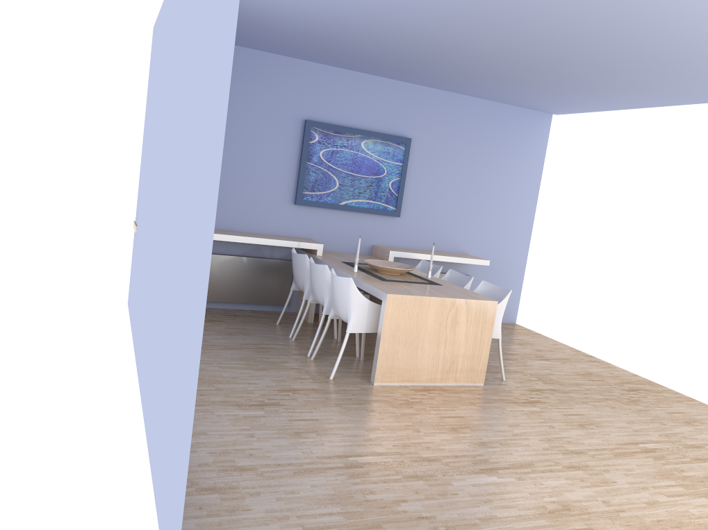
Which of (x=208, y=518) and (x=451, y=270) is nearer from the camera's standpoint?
(x=208, y=518)

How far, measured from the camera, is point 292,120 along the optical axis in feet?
21.3

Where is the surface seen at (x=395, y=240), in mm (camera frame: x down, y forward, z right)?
(-287, 7181, 486)

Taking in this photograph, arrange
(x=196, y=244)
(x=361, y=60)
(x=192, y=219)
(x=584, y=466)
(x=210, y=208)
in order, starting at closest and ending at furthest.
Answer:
(x=210, y=208) < (x=196, y=244) < (x=192, y=219) < (x=584, y=466) < (x=361, y=60)

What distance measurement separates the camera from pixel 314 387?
4481 mm

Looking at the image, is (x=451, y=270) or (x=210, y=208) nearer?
(x=210, y=208)

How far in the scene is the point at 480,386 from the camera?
506cm

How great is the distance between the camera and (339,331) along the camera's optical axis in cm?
583

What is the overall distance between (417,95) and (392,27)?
237 centimetres

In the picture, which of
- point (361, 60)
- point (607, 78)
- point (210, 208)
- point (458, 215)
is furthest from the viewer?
point (458, 215)

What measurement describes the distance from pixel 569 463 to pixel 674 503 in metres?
0.59

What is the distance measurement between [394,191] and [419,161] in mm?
477

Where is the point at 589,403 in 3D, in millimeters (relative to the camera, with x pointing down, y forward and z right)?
(1130, 5020, 1919)

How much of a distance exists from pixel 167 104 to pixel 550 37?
2.66 m

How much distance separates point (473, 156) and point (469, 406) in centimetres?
372

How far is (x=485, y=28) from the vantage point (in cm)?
432

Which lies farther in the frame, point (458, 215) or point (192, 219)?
point (458, 215)

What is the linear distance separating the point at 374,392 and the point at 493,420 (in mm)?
873

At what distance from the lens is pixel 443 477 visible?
3.33 m

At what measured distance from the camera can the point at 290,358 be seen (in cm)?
509

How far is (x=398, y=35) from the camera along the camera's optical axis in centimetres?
485

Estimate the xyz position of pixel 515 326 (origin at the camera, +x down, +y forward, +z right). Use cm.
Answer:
(78, 784, 206)

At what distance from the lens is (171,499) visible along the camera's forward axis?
2.23 m
